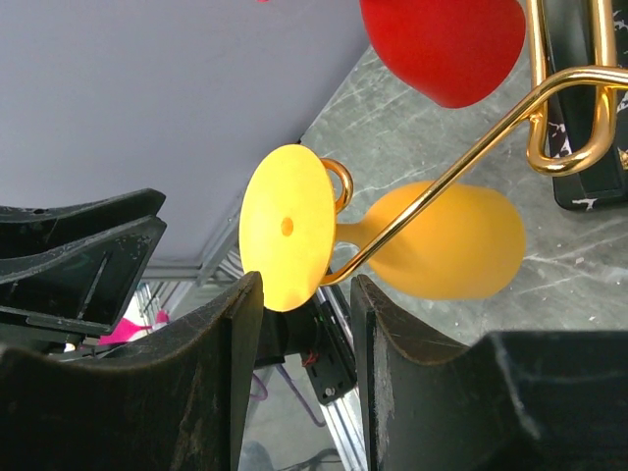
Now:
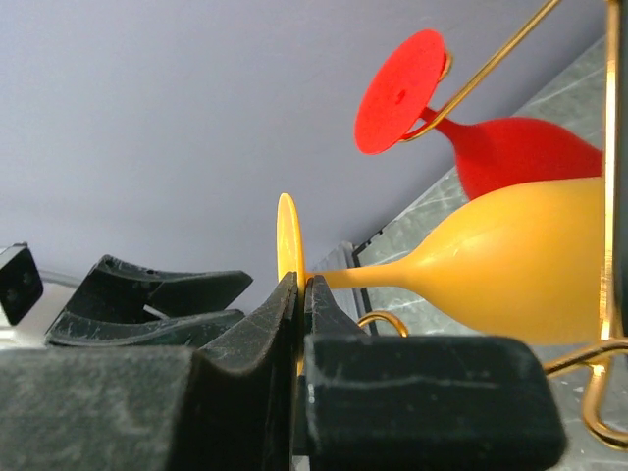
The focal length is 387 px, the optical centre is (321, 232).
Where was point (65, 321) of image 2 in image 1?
out of view
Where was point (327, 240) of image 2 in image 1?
[246, 162]
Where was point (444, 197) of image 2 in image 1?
[357, 90]
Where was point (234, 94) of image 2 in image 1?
out of view
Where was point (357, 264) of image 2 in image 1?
hidden
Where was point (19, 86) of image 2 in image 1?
out of view
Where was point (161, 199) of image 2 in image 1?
[44, 142]
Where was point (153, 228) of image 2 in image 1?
[44, 179]
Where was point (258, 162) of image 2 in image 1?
[150, 80]
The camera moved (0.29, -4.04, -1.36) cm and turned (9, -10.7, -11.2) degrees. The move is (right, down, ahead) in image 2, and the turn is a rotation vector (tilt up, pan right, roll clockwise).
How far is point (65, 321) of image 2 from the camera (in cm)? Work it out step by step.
Match in image 1: out of view, so can't triangulate
Estimated depth ~ 24.7 cm
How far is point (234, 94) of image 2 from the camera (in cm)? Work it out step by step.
Match in image 1: out of view, so can't triangulate
Estimated depth ~ 46.1 cm
